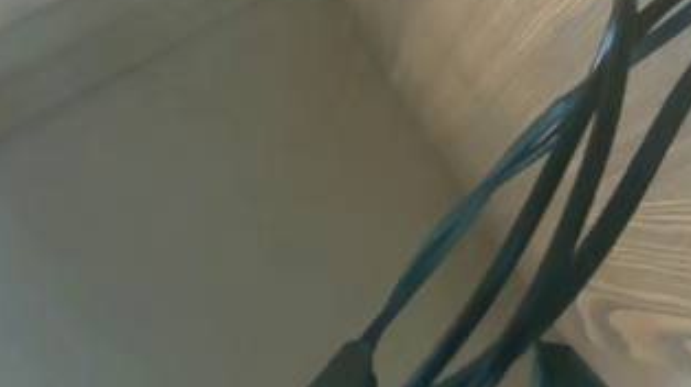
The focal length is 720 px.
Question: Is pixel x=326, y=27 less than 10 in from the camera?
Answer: no

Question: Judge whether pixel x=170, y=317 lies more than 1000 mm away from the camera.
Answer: no

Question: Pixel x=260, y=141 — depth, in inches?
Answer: 33.6 in

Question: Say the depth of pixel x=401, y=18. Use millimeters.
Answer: 667 mm

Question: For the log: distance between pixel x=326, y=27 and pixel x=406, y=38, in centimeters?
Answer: 19.0 cm

